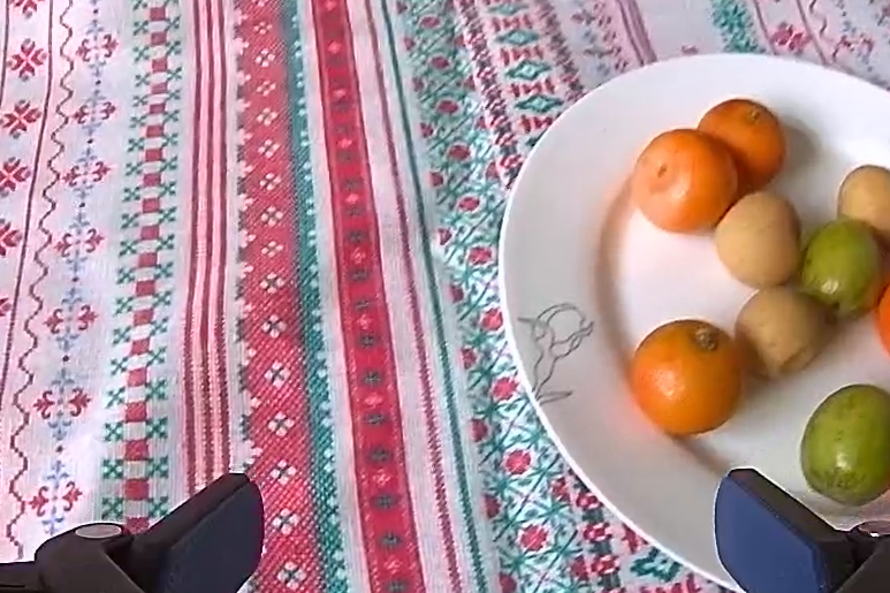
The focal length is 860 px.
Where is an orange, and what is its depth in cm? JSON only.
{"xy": [685, 370], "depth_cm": 21.8}
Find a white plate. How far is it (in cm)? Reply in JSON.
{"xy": [590, 276], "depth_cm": 25.6}
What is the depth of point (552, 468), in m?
0.230
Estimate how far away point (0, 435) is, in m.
0.222
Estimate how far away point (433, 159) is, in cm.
28.7
